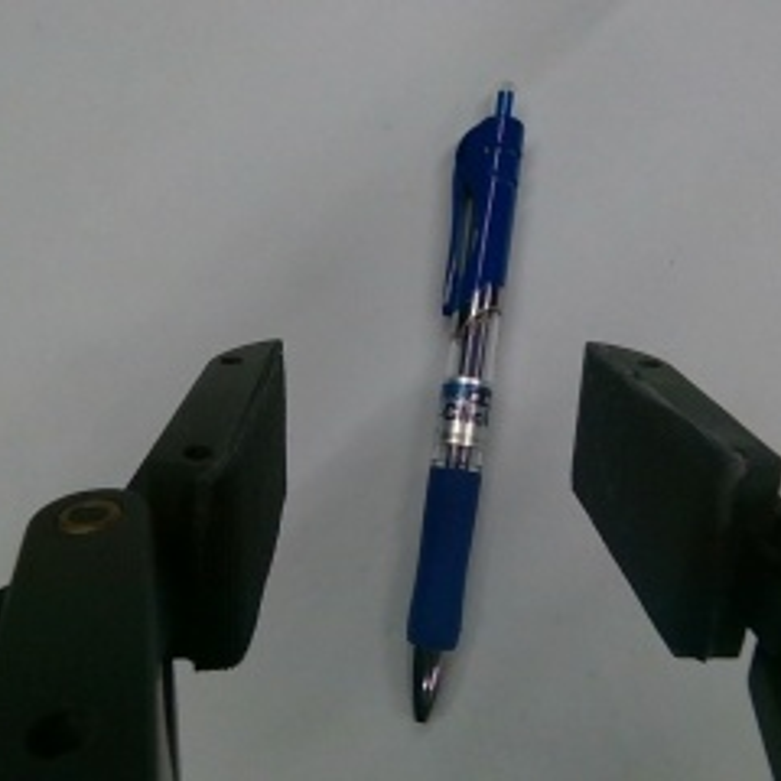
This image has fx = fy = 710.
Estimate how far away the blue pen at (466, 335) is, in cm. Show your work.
Physical size ≈ 13.9 cm
Endpoints: (422, 721), (492, 120)
Apparent size = √((492 − 422)² + (721 − 120)²) = 605 px
Distance = focal length × physical size / apparent size = 710 × 13.9 / 605 = 16.3 cm
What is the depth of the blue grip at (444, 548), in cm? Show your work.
Physical size ≈ 3.9 cm
Endpoints: (430, 649), (456, 469)
Apparent size = √((456 − 430)² + (649 − 469)²) = 182 px
Distance = focal length × physical size / apparent size = 710 × 3.9 / 182 = 15.2 cm
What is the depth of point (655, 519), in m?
0.087
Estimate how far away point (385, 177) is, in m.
0.180
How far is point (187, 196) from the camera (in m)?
0.183
